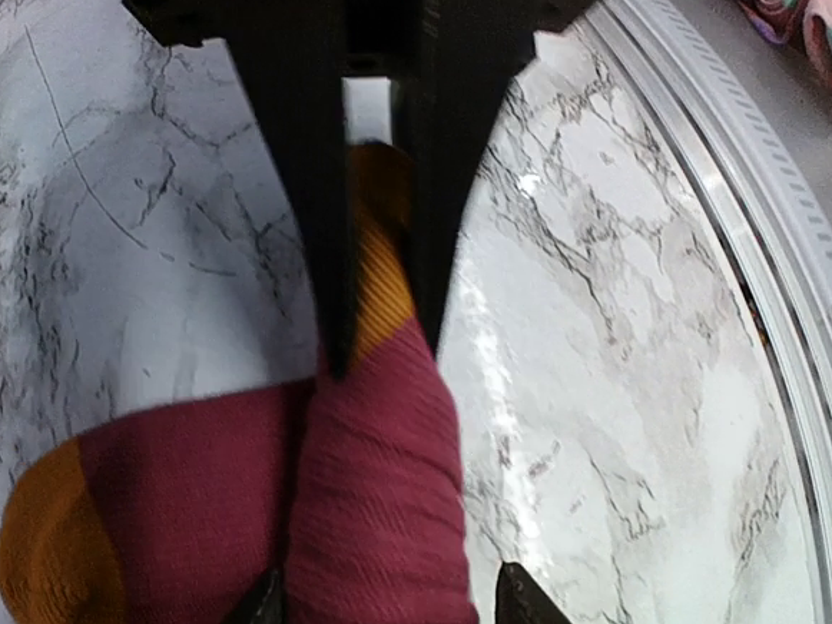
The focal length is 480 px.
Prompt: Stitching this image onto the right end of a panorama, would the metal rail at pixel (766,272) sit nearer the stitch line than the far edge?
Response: No.

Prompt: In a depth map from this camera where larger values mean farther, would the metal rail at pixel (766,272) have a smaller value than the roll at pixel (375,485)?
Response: No.

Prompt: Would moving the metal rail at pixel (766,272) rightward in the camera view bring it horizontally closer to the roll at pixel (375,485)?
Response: No.

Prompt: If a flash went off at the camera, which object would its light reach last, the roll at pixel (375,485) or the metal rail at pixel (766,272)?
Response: The metal rail.

